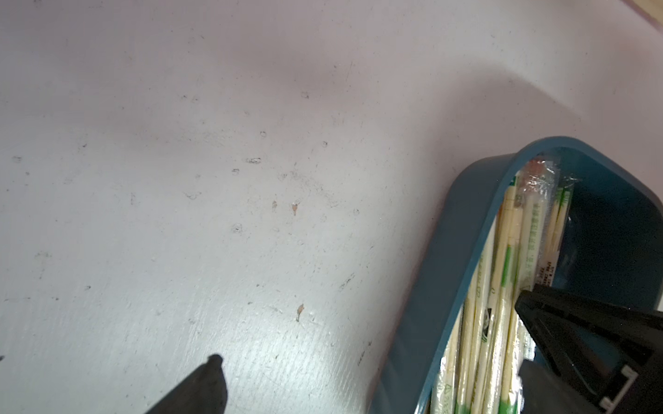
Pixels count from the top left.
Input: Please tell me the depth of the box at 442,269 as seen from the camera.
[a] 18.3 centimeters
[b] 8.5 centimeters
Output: [a]
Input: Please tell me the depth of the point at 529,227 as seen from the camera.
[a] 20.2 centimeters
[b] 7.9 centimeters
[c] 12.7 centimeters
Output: [a]
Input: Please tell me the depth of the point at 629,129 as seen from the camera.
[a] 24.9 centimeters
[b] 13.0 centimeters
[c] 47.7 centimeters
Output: [a]
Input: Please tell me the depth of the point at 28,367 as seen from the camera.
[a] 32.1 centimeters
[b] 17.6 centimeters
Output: [b]
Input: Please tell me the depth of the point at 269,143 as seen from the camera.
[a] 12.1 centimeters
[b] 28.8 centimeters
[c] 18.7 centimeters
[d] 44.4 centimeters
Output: [c]
